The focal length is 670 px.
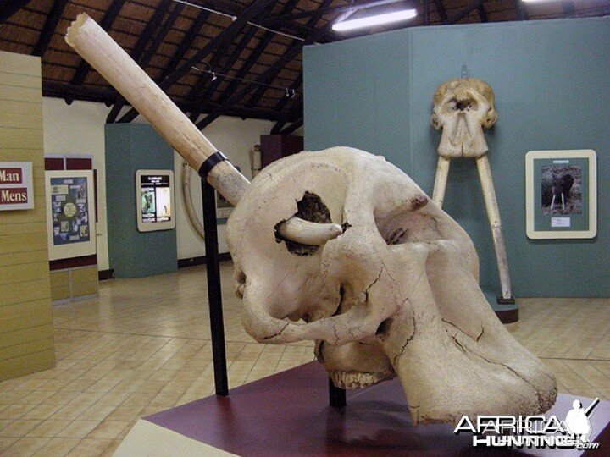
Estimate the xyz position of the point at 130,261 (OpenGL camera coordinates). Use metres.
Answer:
(-3.00, -0.56, -11.51)

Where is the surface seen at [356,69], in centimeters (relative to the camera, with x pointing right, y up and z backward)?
(63, 195, -821)

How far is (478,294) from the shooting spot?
1.86 m

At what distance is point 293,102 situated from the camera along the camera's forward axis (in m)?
16.0

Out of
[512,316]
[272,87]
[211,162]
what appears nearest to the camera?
[211,162]

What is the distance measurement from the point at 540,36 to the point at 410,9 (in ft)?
6.28

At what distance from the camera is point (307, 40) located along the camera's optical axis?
13008 millimetres

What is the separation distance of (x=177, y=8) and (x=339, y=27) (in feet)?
9.09

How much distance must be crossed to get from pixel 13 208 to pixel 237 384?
2.22m

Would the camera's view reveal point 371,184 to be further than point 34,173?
No

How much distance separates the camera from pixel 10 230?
5.20m

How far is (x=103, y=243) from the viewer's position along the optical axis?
1143cm

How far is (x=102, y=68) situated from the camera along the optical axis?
213cm

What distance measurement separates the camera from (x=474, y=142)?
23.5 feet

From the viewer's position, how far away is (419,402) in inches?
64.6

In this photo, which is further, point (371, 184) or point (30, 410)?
point (30, 410)

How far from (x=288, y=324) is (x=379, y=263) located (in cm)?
29

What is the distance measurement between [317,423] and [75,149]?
9.73 m

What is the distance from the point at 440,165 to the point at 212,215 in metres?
5.30

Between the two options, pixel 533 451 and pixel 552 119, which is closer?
pixel 533 451

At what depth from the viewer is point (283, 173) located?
1.89 meters

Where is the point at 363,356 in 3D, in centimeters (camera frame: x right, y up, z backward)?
(16, -35, -184)

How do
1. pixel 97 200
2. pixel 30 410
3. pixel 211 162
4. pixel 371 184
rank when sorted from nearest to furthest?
pixel 371 184, pixel 211 162, pixel 30 410, pixel 97 200
